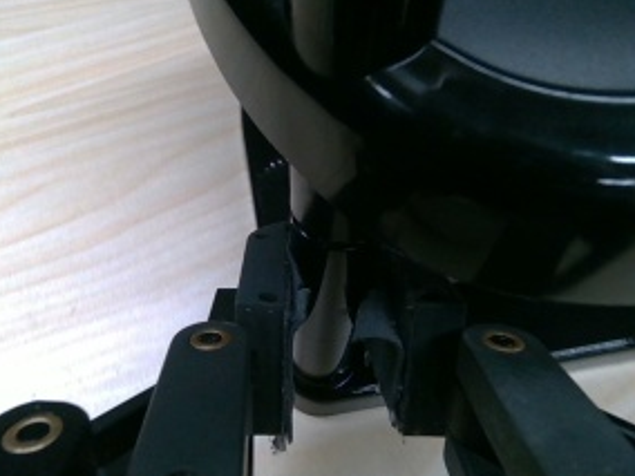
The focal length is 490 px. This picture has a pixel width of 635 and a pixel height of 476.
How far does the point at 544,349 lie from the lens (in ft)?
0.23

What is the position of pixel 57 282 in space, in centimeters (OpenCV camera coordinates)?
(-8.8, 1.5, 15.7)

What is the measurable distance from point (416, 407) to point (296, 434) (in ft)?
0.21

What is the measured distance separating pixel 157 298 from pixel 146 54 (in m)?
0.13

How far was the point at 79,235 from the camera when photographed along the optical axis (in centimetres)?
16.8

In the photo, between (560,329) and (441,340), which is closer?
(441,340)

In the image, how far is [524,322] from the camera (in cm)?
14.4

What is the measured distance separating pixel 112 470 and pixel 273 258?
0.04m

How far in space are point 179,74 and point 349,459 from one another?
177mm

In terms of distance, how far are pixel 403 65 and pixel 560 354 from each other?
4.61 inches

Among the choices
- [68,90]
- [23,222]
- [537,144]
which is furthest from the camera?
[68,90]

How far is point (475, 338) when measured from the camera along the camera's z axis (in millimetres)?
74

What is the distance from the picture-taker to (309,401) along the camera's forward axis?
131mm

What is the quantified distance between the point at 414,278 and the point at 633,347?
4.21 inches

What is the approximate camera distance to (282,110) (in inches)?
2.42

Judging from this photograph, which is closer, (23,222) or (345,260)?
(345,260)

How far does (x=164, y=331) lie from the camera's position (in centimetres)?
14.9

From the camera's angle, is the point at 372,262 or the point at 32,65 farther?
the point at 32,65

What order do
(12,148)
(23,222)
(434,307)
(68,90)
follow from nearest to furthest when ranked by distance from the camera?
1. (434,307)
2. (23,222)
3. (12,148)
4. (68,90)

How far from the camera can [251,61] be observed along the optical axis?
0.06m

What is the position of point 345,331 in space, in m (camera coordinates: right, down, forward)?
(0.005, 0.019, 0.097)

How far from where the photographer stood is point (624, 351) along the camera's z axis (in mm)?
152

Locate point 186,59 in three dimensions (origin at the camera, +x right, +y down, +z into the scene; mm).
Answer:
(-62, -85, 226)
